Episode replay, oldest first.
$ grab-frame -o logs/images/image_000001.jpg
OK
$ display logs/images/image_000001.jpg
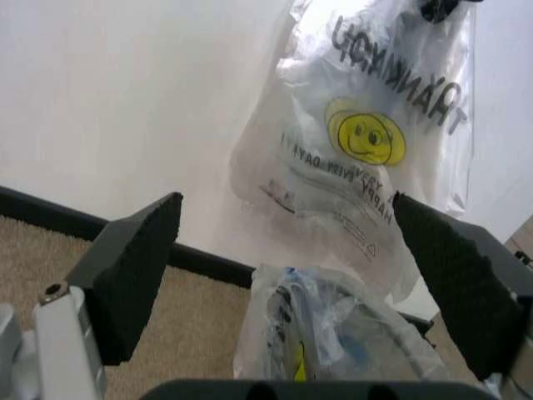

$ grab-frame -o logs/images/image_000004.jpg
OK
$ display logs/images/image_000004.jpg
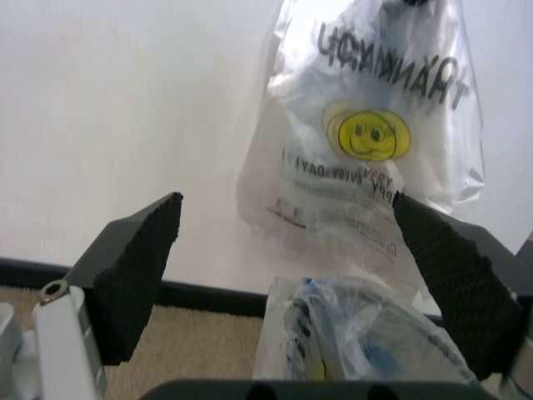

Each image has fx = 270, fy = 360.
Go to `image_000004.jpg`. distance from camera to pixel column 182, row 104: 42 centimetres
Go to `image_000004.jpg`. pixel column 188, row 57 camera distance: 39 centimetres
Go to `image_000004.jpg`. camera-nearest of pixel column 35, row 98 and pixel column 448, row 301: pixel column 448, row 301
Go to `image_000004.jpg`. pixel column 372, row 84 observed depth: 40 centimetres
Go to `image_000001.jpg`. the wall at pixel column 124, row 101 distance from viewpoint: 42 centimetres
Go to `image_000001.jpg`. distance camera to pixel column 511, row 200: 60 centimetres
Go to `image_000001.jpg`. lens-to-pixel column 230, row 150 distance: 47 centimetres
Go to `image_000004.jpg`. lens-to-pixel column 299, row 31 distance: 37 centimetres
